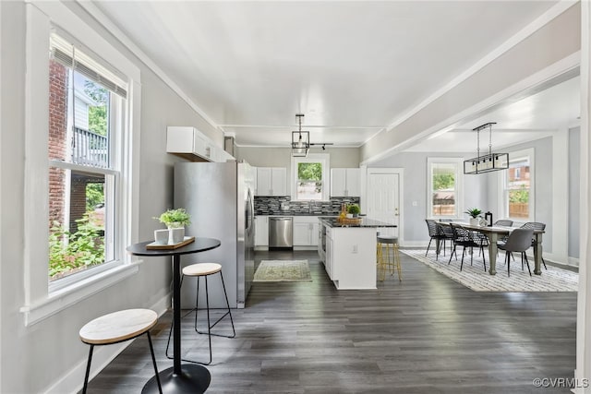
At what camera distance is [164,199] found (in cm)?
311

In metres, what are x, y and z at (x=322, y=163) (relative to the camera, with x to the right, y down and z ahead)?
(0.73, -0.89, 7.18)

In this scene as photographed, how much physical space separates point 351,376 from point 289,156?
5785 mm

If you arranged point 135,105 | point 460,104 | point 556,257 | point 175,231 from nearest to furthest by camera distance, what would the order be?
1. point 175,231
2. point 135,105
3. point 460,104
4. point 556,257

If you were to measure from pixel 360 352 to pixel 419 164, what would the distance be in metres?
6.30

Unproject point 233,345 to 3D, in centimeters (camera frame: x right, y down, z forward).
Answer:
(-55, 131, 236)

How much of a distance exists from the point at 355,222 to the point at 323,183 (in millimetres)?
3074

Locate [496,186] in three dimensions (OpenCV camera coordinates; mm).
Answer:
(5290, -268, 7039)

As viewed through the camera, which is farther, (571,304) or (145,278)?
(571,304)

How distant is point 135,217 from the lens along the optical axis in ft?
8.04

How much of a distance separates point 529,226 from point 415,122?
356 cm

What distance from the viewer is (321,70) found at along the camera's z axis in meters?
2.95

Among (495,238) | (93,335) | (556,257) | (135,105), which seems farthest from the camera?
(556,257)

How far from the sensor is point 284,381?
1897 mm

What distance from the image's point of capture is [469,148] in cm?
696

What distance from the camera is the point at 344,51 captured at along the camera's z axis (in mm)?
2547

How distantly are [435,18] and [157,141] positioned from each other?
2863mm

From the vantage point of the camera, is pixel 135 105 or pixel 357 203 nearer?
pixel 135 105

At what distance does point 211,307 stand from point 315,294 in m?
1.34

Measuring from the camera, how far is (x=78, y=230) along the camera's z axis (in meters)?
1.99

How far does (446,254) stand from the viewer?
6359 mm

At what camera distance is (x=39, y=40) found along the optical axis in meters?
1.53

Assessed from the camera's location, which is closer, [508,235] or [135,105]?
[135,105]
